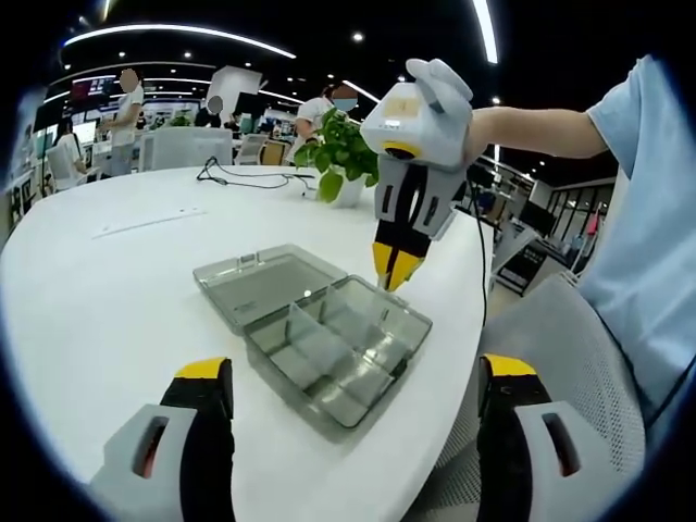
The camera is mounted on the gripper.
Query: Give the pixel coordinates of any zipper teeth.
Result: No zipper teeth in this image
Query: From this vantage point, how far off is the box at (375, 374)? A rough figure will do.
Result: 6 in
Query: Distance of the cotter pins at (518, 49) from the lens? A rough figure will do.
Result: No cotter pins in view
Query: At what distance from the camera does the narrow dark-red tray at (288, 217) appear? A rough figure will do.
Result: Not in view
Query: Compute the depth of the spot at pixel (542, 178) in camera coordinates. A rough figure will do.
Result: 154 in
